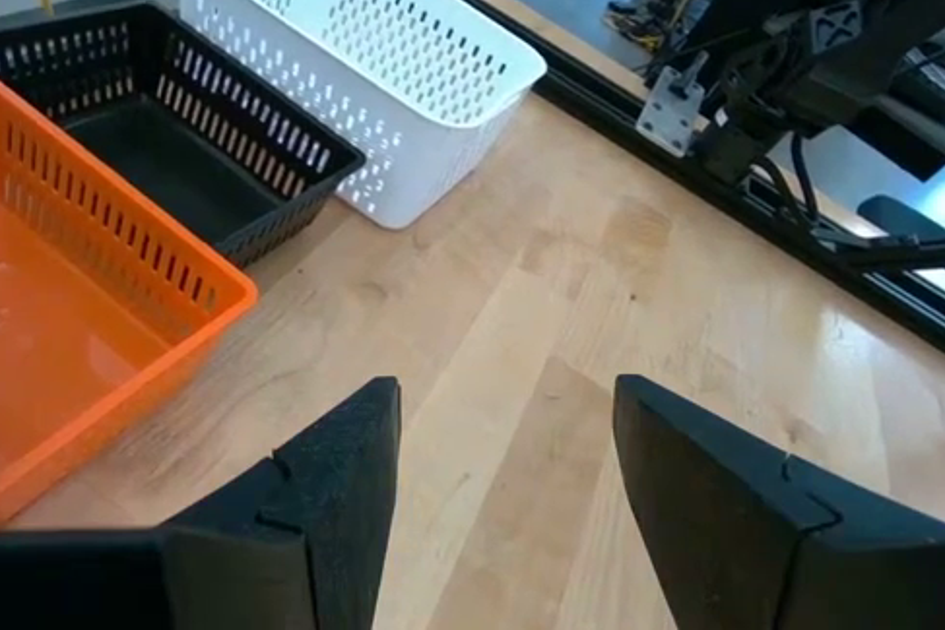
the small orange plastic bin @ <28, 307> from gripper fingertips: 23.4 centimetres
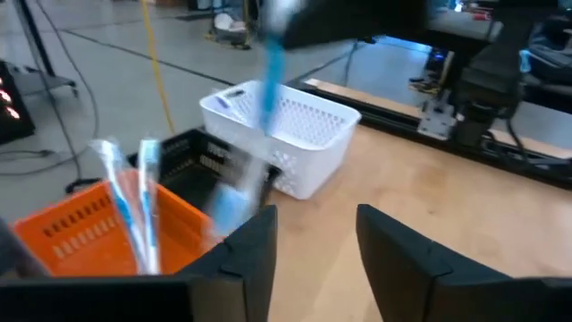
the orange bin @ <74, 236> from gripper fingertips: 27.7 centimetres
